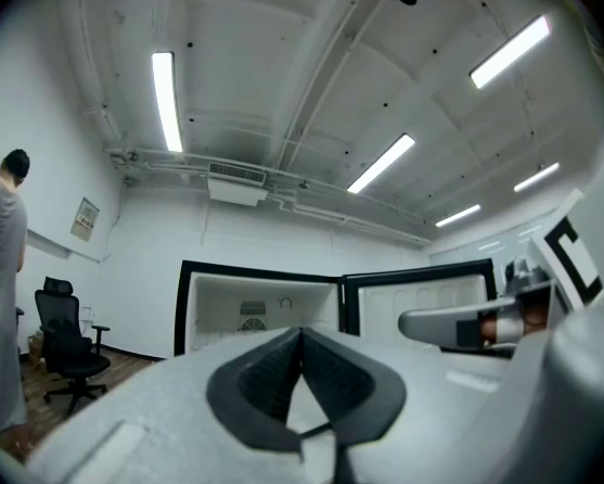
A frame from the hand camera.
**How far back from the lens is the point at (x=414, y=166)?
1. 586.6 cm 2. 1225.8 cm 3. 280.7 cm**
3

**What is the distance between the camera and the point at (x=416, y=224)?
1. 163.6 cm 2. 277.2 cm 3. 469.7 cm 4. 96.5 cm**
3

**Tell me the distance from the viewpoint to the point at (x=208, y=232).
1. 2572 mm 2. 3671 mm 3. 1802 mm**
1

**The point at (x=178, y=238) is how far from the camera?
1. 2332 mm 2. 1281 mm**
1

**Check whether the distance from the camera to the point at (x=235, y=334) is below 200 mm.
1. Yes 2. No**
2

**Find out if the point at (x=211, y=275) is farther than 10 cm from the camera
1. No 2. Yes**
2

